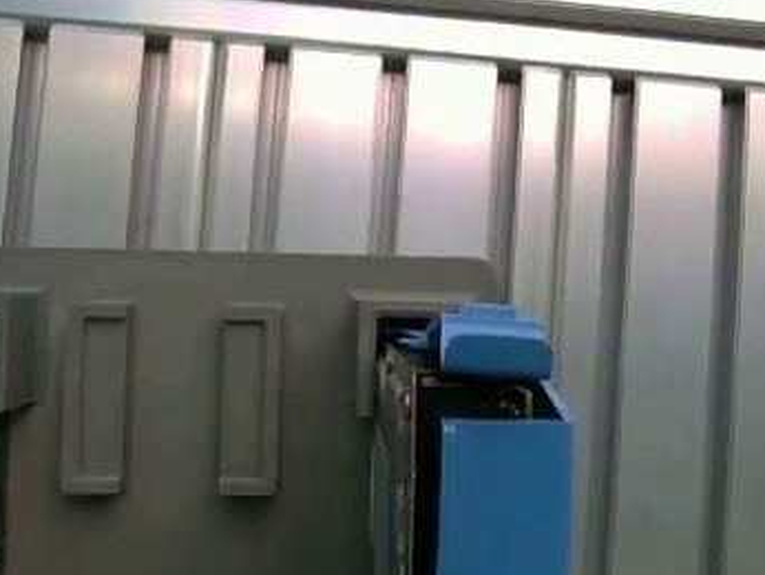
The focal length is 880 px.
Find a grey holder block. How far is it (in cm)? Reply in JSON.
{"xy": [248, 363], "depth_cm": 26.9}
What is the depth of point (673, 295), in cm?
29.8
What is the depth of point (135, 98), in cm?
28.4
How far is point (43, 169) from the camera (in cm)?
28.0
